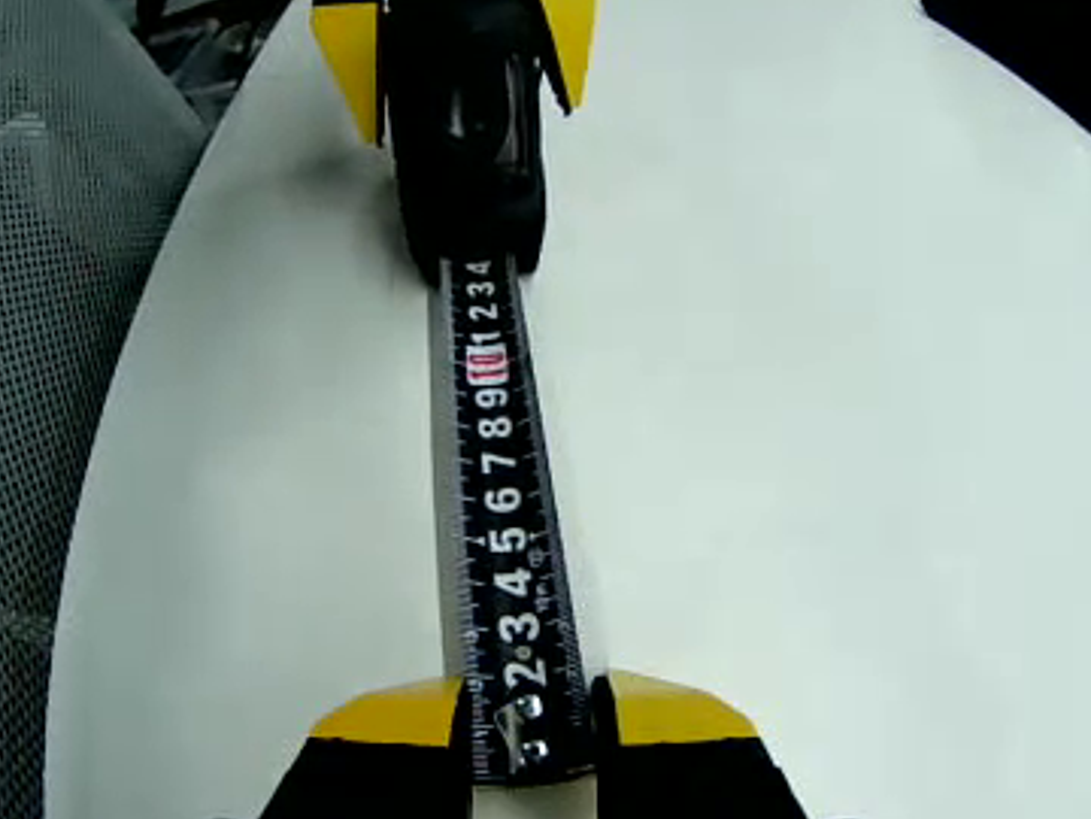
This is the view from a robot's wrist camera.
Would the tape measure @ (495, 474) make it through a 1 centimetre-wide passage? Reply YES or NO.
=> NO
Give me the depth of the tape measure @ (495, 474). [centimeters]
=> 14.7 centimetres
